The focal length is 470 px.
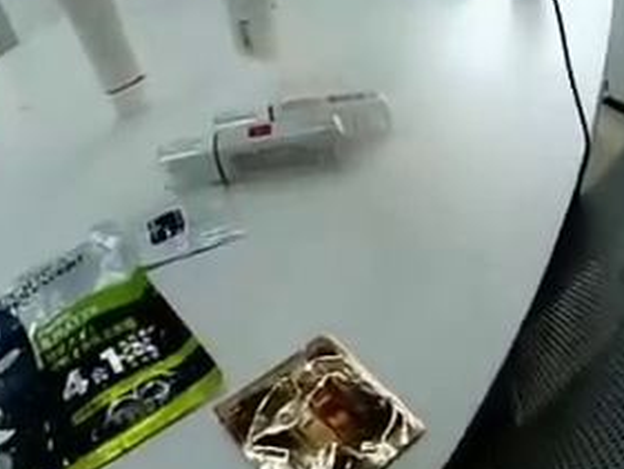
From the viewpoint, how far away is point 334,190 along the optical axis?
291 mm

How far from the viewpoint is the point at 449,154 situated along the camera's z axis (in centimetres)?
31.4

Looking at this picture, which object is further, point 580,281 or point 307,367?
point 580,281

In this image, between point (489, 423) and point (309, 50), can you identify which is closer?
point (489, 423)

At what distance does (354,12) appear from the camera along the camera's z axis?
60.9cm

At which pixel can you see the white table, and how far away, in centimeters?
(405,265), 23.9 centimeters

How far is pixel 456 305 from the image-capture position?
217 millimetres

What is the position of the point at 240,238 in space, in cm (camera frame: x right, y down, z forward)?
(-4.0, 0.2, 26.4)

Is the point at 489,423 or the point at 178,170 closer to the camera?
the point at 489,423

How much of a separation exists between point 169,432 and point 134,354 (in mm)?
47

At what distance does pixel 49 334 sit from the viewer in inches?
8.61

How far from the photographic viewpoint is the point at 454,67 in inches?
17.10

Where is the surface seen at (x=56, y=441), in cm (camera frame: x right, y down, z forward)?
(-11.4, 9.0, 17.2)

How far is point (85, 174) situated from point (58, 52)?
1.845ft

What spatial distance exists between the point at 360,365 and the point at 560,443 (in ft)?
0.310

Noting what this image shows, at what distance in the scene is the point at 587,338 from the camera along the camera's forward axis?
0.195 m

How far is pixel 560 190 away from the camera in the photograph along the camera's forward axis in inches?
11.08

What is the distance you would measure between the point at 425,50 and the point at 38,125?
0.430 meters
